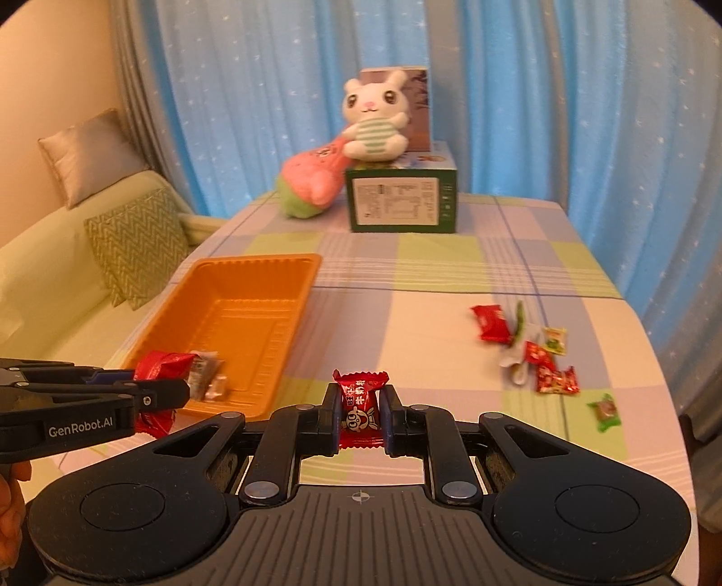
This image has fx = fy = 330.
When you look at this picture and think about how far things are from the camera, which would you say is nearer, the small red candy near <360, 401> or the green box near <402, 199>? the small red candy
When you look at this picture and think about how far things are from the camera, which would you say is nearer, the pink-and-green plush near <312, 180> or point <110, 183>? the pink-and-green plush near <312, 180>
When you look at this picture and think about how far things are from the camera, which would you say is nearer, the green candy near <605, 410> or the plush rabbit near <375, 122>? the green candy
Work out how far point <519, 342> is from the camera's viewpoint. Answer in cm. around 36.6 centimeters
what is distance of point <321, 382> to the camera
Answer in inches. around 15.1 inches
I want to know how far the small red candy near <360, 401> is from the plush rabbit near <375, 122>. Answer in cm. around 55.7 centimeters
